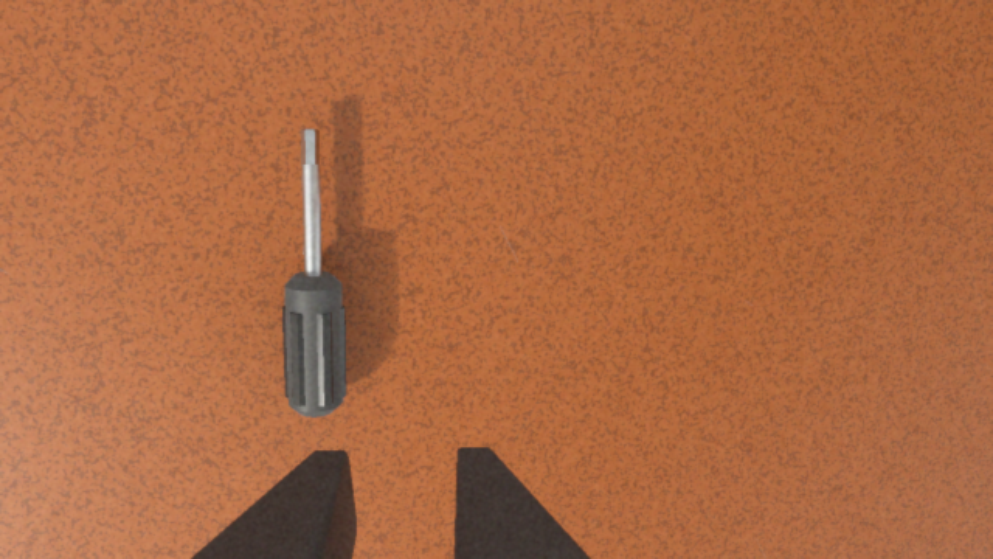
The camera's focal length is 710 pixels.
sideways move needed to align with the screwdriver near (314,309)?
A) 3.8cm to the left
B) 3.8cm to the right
A

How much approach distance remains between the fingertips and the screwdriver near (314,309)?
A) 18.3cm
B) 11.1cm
B

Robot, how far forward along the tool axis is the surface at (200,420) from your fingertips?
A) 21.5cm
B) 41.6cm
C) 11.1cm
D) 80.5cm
C

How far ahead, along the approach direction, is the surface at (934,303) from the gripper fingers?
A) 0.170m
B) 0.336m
A

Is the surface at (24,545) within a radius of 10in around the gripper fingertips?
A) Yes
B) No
A

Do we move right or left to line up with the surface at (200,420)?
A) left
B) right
A

